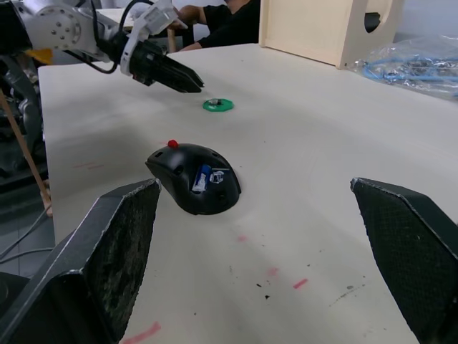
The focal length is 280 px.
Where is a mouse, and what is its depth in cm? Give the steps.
Position in the image: (199, 178)
Edge pixels: (172, 196), (221, 156)
Span in pixels = sqrt((221 - 172)^2 + (196 - 156)^2) = 63 px
Real span ≈ 6.0 cm
Distance from the camera = focal length * real span / span in pixels = 280 * 6.0 / 63 = 26.7 cm
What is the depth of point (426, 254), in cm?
6.5
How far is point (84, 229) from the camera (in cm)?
6.3
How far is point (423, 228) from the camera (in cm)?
6.6
